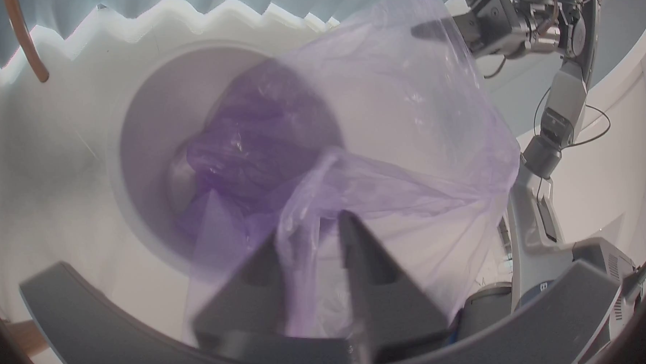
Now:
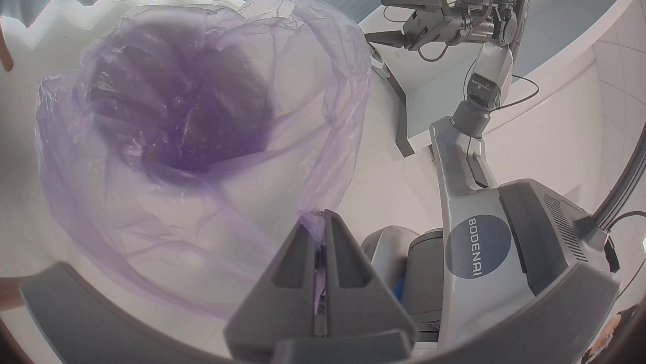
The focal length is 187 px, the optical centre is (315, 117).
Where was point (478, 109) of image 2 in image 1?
[551, 146]
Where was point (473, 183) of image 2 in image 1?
[545, 236]
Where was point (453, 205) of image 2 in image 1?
[525, 265]
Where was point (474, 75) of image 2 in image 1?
[550, 108]
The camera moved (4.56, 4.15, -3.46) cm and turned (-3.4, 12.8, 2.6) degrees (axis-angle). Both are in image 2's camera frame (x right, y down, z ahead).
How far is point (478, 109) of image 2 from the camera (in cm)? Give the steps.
In image 1: (551, 146)
Lens distortion: too large to triangulate
Depth: about 33.2 cm
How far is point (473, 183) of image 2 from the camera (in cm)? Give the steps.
In image 1: (545, 236)
Lens distortion: too large to triangulate
Depth: about 23.9 cm
